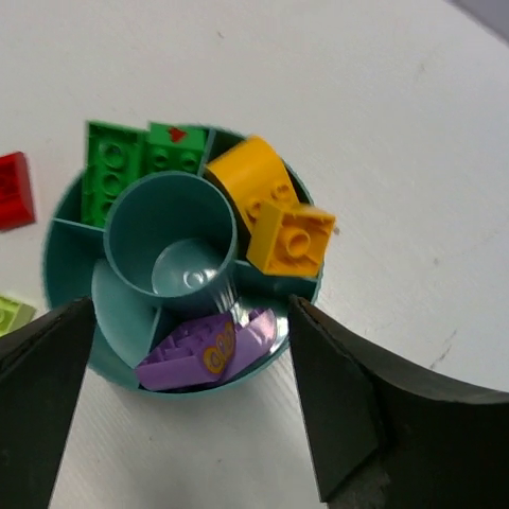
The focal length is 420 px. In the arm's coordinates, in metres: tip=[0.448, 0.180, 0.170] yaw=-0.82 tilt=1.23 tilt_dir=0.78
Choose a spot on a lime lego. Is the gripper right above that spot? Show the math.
Lime lego: at (0, 315)
Spot straight below the gripper: (204, 332)
Offset right in the picture ≈ -0.154 m
Offset up in the picture ≈ 0.026 m
Picture right, in the arm's axes = (cos(yaw), sin(yaw)) = (cos(-0.82), sin(-0.82)) = (0.682, -0.731)
Picture up, in the arm's axes = (-sin(yaw), cos(yaw)) = (0.731, 0.682)
Move = offset right × picture right + offset up × picture up = -0.154 × (0.682, -0.731) + 0.026 × (0.731, 0.682) = (-0.086, 0.130) m
New position = tip + move = (0.448, 0.180) + (-0.086, 0.130) = (0.362, 0.310) m
Length of the move = √((-0.086)² + 0.130²) = 0.156 m
Lined up (within 0.02 m)? 0.156 ≥ 0.02, so no
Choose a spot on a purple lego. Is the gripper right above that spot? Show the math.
Purple lego: at (197, 350)
Spot straight below the gripper: (204, 332)
Offset right in the picture ≈ -0.001 m
Offset up in the picture ≈ -0.010 m
Picture right, in the arm's axes = (cos(yaw), sin(yaw)) = (cos(-0.82), sin(-0.82)) = (0.682, -0.731)
Picture up, in the arm's axes = (-sin(yaw), cos(yaw)) = (0.731, 0.682)
Move = offset right × picture right + offset up × picture up = -0.001 × (0.682, -0.731) + (-0.010) × (0.731, 0.682) = (-0.008, -0.006) m
New position = tip + move = (0.448, 0.180) + (-0.008, -0.006) = (0.440, 0.174) m
Length of the move = √((-0.008)² + (-0.006)²) = 0.010 m
Lined up (within 0.02 m)? 0.010 < 0.02, so yes
